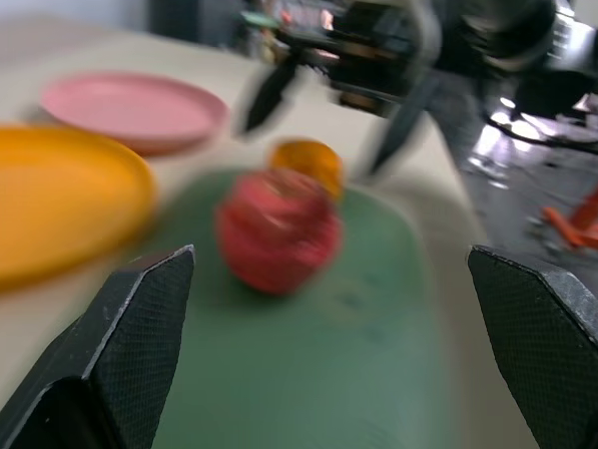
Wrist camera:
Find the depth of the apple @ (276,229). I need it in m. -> 0.219 meters
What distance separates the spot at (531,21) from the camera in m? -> 0.310 meters
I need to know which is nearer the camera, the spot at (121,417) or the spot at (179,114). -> The spot at (121,417)
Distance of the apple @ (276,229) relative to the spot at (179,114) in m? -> 0.311 meters
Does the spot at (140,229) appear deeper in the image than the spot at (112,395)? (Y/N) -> Y
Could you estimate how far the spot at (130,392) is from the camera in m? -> 0.065 meters
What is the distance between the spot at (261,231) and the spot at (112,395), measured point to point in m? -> 0.162 meters
